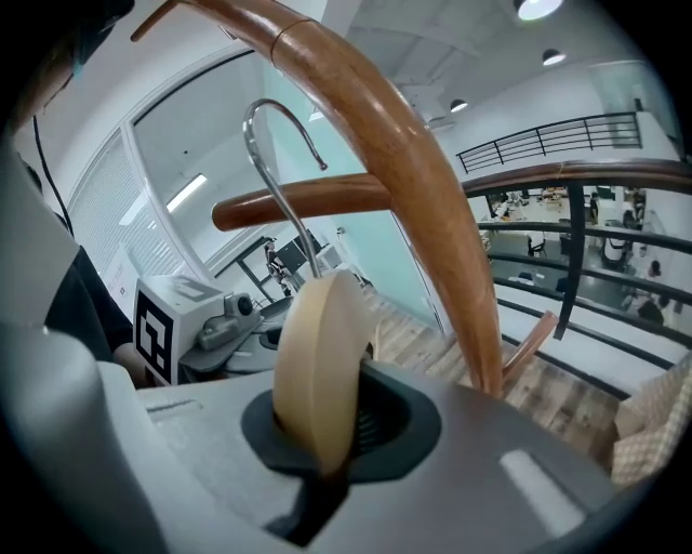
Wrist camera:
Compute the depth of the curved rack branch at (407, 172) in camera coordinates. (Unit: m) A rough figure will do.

roughly 0.06m

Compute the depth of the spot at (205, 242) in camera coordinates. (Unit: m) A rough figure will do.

roughly 2.82m

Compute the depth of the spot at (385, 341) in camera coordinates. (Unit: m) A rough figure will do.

roughly 1.50m

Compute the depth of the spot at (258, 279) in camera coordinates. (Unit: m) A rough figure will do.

roughly 3.65m

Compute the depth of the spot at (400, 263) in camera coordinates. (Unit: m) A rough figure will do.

roughly 1.11m

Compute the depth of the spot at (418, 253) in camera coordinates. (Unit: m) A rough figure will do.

roughly 0.08m

